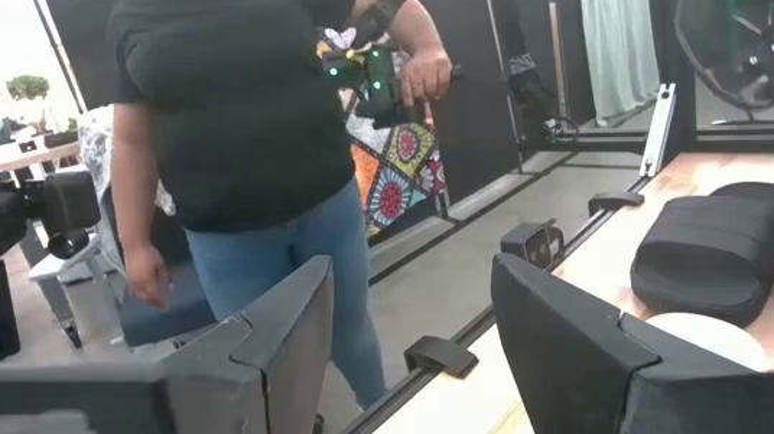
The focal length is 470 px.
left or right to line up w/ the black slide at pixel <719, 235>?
Right

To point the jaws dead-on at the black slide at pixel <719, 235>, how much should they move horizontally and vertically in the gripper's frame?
Right 272 mm and down 111 mm

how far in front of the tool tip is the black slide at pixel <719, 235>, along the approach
~243 mm

